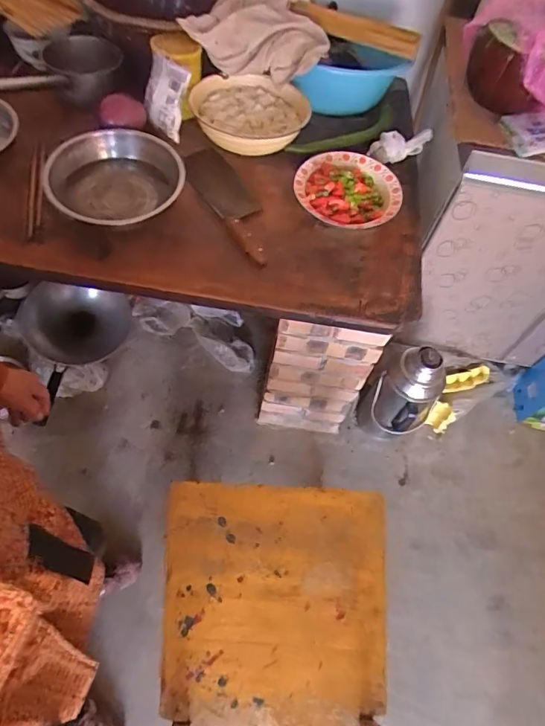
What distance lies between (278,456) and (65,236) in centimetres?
79.2

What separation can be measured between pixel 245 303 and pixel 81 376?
2.321 ft

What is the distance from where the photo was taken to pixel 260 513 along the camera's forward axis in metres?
0.83

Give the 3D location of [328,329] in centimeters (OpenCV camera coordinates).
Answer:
(11.7, -6.9, 97.3)

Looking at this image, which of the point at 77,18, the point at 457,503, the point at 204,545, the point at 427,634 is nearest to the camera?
the point at 204,545

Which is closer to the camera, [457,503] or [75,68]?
[75,68]

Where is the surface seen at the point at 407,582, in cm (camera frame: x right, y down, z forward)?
(34.4, 56.0, 119.4)

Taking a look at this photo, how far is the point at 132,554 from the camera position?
3.745 ft

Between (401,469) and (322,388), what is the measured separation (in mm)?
378

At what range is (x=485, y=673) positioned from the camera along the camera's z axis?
111.0 cm

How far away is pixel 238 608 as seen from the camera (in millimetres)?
766

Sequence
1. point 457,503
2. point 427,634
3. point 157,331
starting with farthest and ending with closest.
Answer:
point 157,331 > point 457,503 > point 427,634

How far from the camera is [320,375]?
112.1 cm

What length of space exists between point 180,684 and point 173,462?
0.63 metres

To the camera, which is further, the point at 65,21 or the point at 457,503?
the point at 457,503

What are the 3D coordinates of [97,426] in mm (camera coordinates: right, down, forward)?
(-497, 181, 1331)

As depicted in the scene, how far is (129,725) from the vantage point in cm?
97.6

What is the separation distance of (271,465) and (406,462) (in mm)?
386

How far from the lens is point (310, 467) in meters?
1.30

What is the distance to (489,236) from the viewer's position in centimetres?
106.0

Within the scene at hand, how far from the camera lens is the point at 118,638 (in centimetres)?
105.5

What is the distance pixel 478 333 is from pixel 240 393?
0.71 meters
